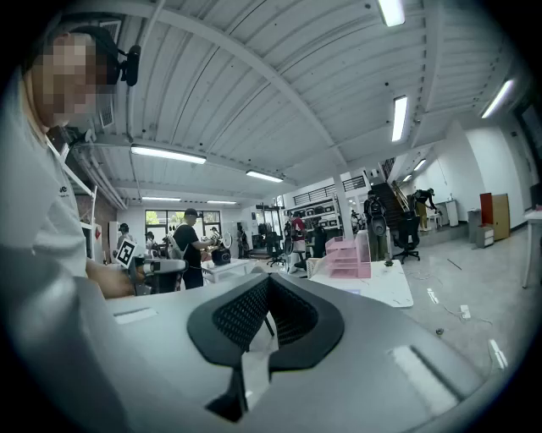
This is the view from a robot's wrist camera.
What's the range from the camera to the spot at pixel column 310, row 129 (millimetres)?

2101

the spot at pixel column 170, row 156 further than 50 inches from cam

Yes.

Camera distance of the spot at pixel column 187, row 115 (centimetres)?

137.0

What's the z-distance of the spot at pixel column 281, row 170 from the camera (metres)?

3.667

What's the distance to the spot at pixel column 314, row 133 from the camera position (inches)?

86.7

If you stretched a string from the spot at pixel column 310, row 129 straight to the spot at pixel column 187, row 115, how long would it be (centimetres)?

205.8

